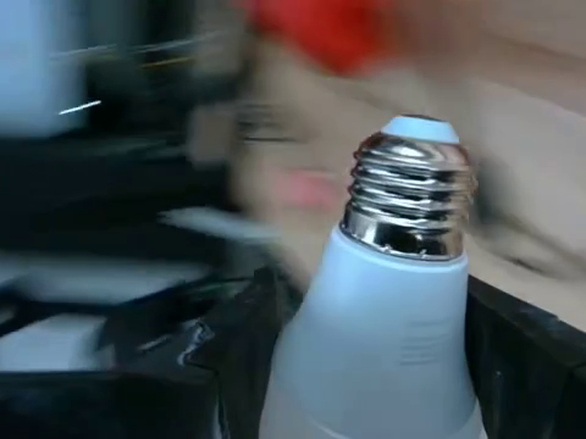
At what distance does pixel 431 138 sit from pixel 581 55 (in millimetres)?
233

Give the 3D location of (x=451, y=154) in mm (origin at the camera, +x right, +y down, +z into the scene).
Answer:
(33, -14, 80)

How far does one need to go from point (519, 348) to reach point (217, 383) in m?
0.053

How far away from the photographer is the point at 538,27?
255 mm

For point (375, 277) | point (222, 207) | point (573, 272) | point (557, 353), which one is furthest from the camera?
point (222, 207)

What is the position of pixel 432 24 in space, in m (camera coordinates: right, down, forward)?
(0.122, -0.170, 0.334)

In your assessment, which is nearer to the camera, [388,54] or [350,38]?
[350,38]

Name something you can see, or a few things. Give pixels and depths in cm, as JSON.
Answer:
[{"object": "frosted white pear-shaped lightbulb", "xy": [376, 329], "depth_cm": 7.9}]

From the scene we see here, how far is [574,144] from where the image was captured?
9.57 inches

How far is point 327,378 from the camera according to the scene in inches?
3.20

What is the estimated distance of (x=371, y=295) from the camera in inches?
3.13

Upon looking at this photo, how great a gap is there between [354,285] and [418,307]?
14 mm

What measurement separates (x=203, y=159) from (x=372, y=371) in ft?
2.086

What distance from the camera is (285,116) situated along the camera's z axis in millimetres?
582

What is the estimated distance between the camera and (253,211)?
0.693m

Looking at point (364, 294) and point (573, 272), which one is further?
point (573, 272)

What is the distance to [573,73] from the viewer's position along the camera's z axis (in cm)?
24.0

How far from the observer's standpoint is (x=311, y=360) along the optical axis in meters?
0.084
